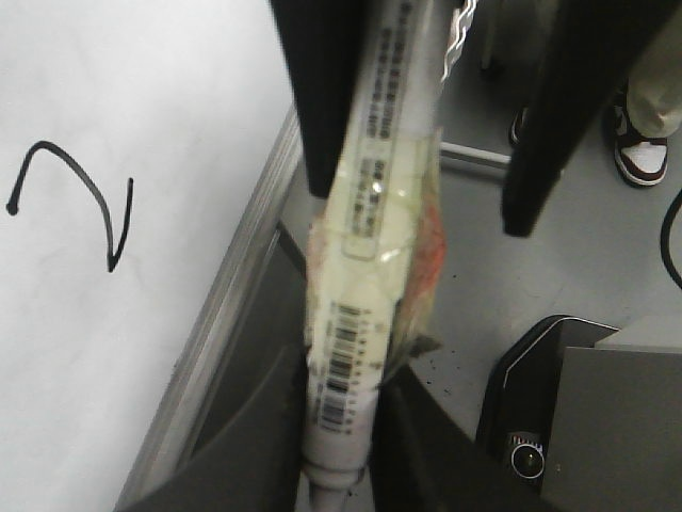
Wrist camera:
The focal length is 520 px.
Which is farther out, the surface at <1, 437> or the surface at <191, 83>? The surface at <191, 83>
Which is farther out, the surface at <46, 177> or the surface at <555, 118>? The surface at <46, 177>
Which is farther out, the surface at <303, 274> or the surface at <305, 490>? The surface at <303, 274>
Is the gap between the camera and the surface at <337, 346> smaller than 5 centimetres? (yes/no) No
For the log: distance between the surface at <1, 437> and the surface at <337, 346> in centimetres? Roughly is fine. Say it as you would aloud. Eighteen centimetres
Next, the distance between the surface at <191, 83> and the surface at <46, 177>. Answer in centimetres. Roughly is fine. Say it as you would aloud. Eight centimetres
